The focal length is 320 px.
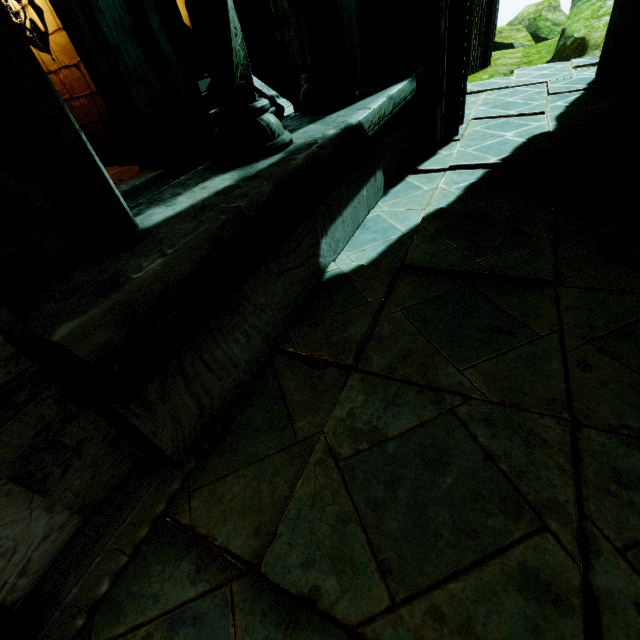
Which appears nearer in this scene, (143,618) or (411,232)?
(143,618)

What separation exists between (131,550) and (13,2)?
24.9 feet

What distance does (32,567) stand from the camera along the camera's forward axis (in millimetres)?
917

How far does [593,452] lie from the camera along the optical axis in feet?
3.30

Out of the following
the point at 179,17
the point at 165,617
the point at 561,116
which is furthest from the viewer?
the point at 179,17

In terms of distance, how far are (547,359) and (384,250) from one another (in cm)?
115

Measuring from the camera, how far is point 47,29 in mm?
4754

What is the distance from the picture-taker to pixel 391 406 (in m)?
1.24

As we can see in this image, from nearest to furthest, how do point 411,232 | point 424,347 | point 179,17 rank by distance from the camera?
1. point 424,347
2. point 411,232
3. point 179,17

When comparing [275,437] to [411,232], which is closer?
[275,437]

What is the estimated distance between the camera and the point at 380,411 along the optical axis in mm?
1230

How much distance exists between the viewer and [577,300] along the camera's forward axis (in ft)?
4.91

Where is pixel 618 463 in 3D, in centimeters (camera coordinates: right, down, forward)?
(91, 44, 97)

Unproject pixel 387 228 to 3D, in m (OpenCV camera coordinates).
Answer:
(0.49, -0.67, 2.34)

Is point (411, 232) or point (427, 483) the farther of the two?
point (411, 232)

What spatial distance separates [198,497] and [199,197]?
114 centimetres

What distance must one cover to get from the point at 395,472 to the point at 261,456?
1.63ft

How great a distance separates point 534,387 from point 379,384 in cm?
58

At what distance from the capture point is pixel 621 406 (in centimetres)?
110

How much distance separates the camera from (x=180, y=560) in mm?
1051

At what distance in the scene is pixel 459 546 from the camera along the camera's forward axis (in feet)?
2.89

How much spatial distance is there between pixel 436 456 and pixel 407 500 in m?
0.18

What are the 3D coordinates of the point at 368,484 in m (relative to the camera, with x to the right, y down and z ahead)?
(0.16, 0.54, 1.04)
